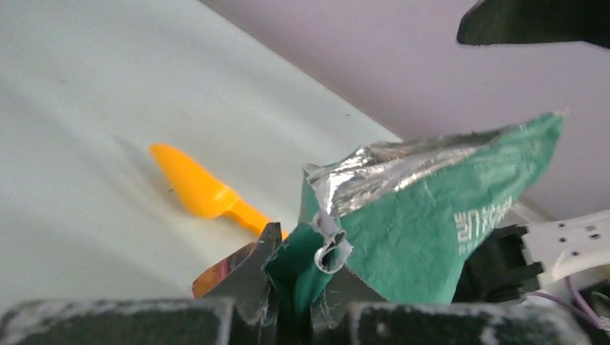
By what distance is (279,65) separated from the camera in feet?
2.339

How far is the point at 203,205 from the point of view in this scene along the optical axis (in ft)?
1.472

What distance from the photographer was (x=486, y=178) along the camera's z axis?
15.3cm

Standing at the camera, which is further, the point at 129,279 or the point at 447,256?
the point at 129,279

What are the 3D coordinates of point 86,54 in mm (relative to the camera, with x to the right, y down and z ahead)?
(-317, -170, 556)

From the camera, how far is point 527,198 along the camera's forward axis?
75.6cm

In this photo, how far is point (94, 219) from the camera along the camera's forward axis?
0.430m

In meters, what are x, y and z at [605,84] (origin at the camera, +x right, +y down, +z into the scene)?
(0.457, -0.134, 0.588)

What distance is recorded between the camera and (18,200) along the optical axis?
16.16 inches

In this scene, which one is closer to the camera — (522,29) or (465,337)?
(465,337)

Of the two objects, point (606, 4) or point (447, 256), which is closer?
point (447, 256)

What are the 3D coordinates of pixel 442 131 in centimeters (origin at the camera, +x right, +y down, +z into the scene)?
(26.9, -7.9, 75.5)

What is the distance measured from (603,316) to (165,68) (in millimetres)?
818

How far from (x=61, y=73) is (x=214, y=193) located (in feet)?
0.936

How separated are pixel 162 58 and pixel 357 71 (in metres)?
0.359

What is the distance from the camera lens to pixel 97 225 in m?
0.428

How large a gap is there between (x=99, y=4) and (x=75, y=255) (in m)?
0.431

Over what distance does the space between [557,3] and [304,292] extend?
0.190 m

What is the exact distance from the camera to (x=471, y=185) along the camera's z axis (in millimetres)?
152

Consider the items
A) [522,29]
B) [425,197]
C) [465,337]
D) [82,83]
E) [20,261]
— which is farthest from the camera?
[82,83]

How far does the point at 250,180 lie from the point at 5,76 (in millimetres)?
338

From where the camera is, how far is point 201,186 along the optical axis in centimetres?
44.8

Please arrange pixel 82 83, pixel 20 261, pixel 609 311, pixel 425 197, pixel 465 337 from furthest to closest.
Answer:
pixel 609 311
pixel 82 83
pixel 20 261
pixel 425 197
pixel 465 337
